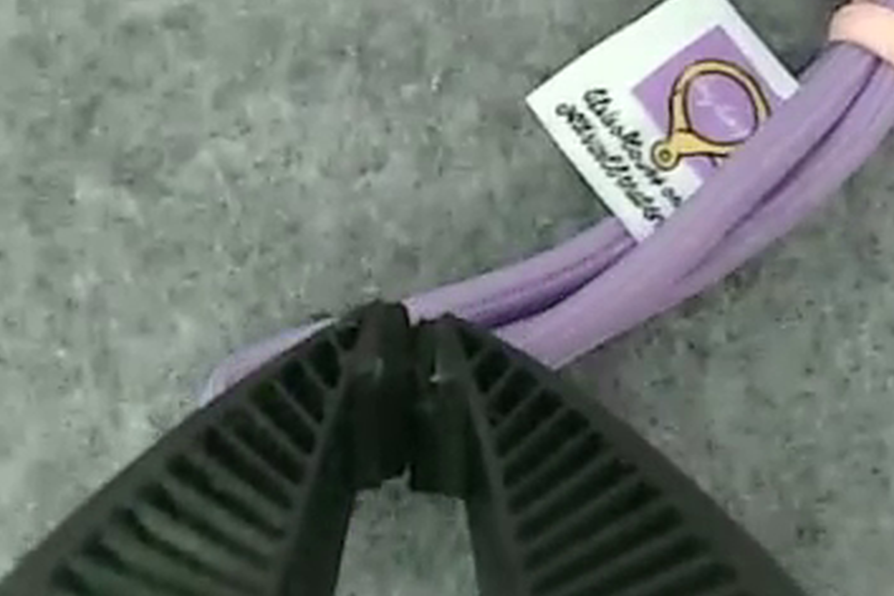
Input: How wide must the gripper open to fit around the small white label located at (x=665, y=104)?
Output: 2.9 centimeters, roughly.
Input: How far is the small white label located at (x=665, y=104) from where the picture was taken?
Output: The depth is 14.4 centimeters.
